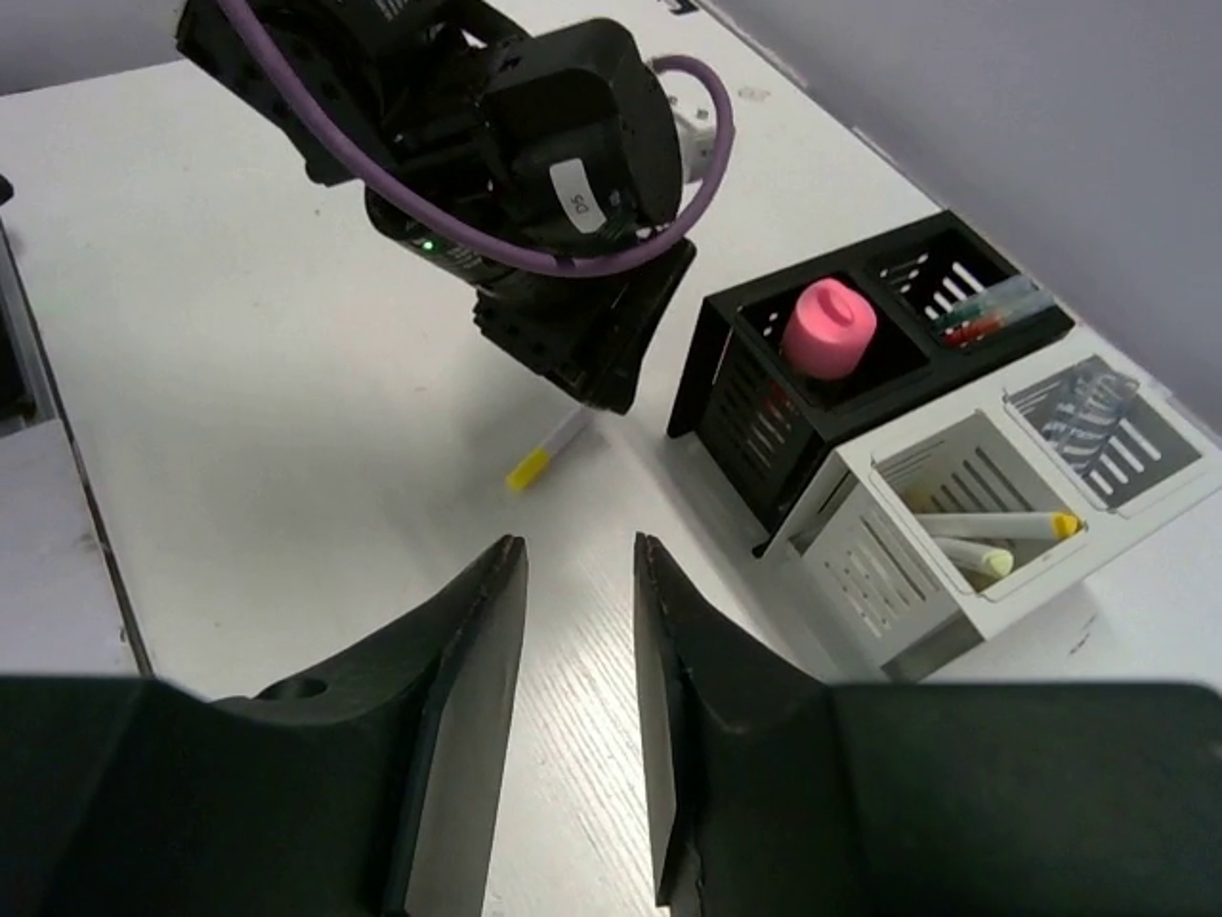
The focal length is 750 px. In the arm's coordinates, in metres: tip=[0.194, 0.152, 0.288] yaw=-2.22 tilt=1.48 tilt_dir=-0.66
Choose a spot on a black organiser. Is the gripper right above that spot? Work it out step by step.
Black organiser: at (751, 419)
Spot straight below the gripper: (545, 805)
Gap right in the image: about 0.105 m
Gap up in the image: about 0.194 m
Image right, in the arm's axes = (cos(yaw), sin(yaw)) = (cos(-2.22), sin(-2.22)) = (-0.605, -0.797)
Image up, in the arm's axes = (-sin(yaw), cos(yaw)) = (0.797, -0.605)
Move = gap right * image right + gap up * image up = 0.105 * (-0.605, -0.797) + 0.194 * (0.797, -0.605) = (0.091, -0.201) m
New position = tip + move = (0.194, 0.152) + (0.091, -0.201) = (0.285, -0.049) m
Length of the move = sqrt(0.091^2 + (-0.201)^2) = 0.221 m
Lined up (within 0.02 m)? 0.221 >= 0.02, so no
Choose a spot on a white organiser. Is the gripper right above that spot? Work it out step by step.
White organiser: at (898, 554)
Spot straight below the gripper: (545, 805)
Gap right in the image: about 0.160 m
Gap up in the image: about 0.097 m
Image right, in the arm's axes = (cos(yaw), sin(yaw)) = (cos(-2.22), sin(-2.22)) = (-0.605, -0.797)
Image up, in the arm's axes = (-sin(yaw), cos(yaw)) = (0.797, -0.605)
Move = gap right * image right + gap up * image up = 0.160 * (-0.605, -0.797) + 0.097 * (0.797, -0.605) = (-0.019, -0.186) m
New position = tip + move = (0.194, 0.152) + (-0.019, -0.186) = (0.175, -0.034) m
Length of the move = sqrt((-0.019)^2 + (-0.186)^2) = 0.187 m
Lined up (within 0.02 m)? 0.187 >= 0.02, so no
